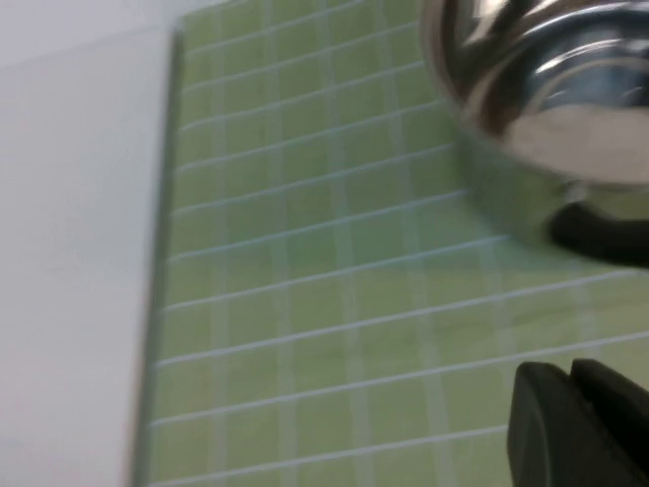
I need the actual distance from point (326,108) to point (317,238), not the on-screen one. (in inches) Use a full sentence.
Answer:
A straight line from point (326,108) to point (317,238) would be 5.1 inches long.
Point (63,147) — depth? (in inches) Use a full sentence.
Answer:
From the viewpoint of this photo, point (63,147) is 23.7 inches away.
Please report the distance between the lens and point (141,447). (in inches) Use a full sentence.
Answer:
The depth of point (141,447) is 17.6 inches.
